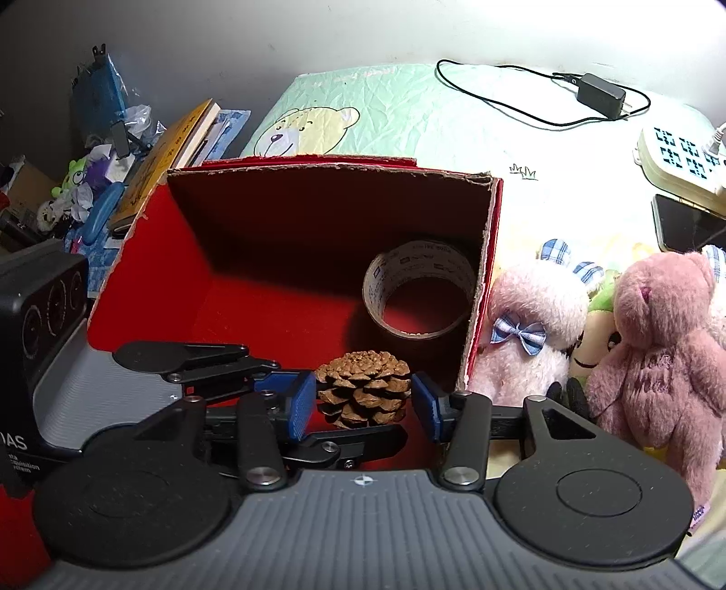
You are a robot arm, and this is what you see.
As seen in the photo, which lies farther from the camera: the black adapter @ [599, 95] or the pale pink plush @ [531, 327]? the black adapter
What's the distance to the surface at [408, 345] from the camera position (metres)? 0.231 m
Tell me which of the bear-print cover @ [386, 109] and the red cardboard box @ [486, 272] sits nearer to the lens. the red cardboard box
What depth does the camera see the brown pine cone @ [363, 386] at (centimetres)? 13.9 cm
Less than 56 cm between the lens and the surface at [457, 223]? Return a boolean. true
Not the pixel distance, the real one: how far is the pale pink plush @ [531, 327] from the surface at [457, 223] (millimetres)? 88 mm
